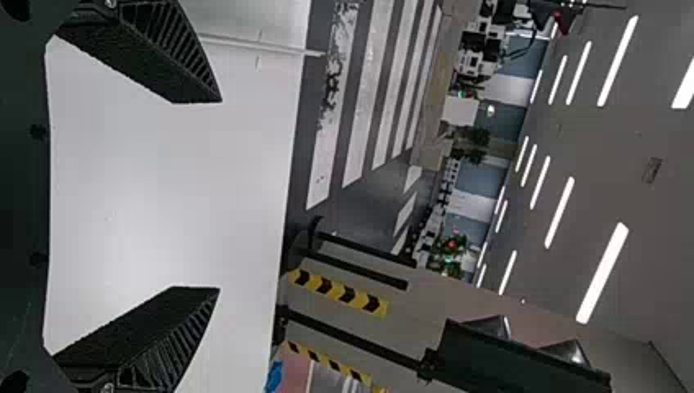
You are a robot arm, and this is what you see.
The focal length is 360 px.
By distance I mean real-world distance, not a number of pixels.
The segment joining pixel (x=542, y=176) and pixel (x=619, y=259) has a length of 4889 millimeters.
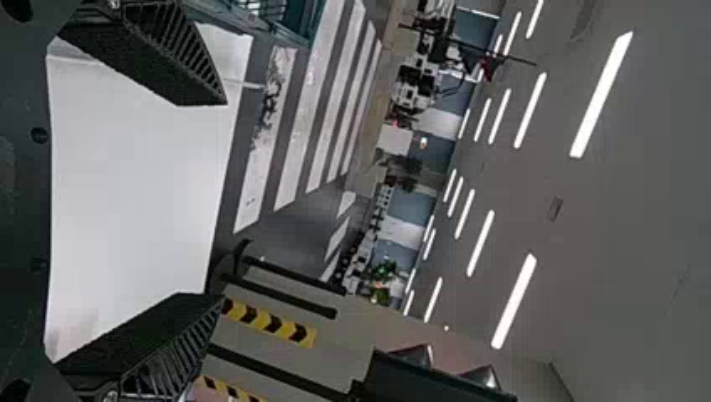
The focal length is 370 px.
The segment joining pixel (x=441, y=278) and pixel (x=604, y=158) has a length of 6064 millimeters.
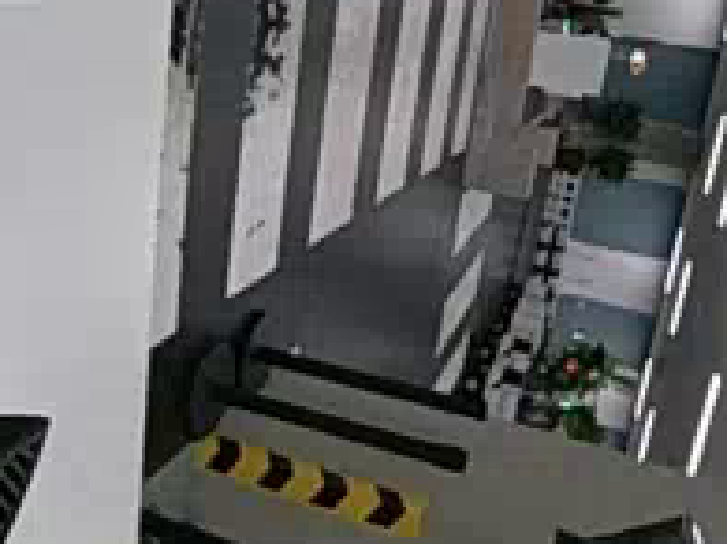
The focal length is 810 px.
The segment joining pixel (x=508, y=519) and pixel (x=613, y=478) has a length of 519 millimeters.
